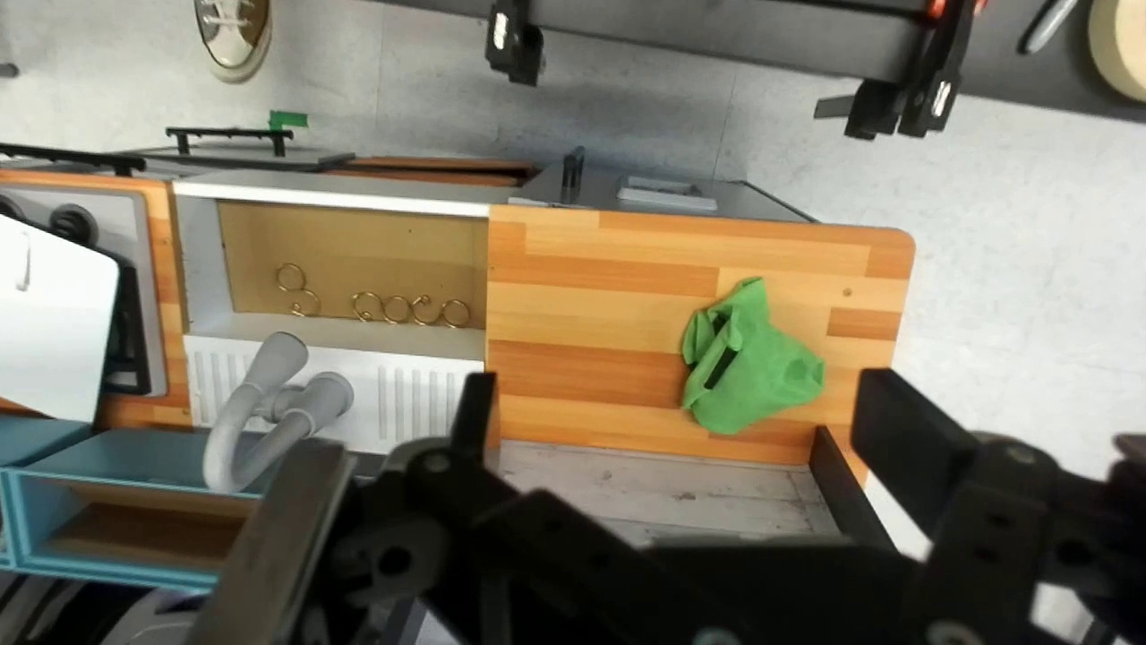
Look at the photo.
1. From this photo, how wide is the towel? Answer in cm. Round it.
~12 cm
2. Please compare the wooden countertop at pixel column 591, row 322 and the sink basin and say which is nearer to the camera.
the wooden countertop
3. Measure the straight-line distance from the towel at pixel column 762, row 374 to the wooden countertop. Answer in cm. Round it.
~18 cm
